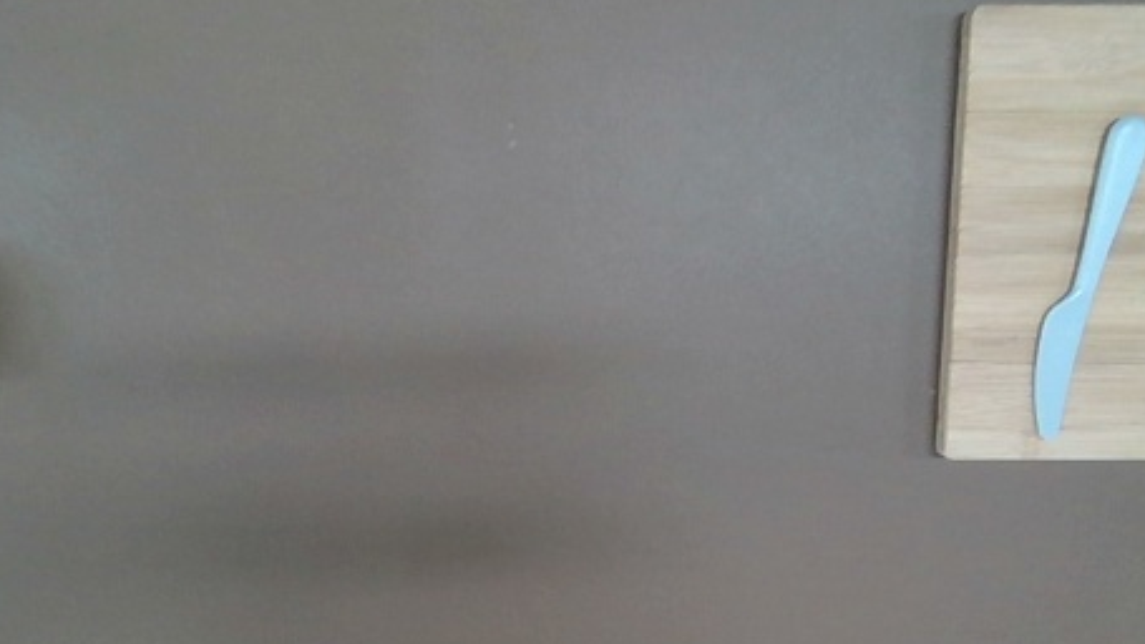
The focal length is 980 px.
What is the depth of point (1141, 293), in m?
0.527
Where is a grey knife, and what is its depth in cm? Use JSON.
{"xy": [1128, 139], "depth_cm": 50.8}
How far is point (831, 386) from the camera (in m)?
0.549
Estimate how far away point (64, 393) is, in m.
0.549
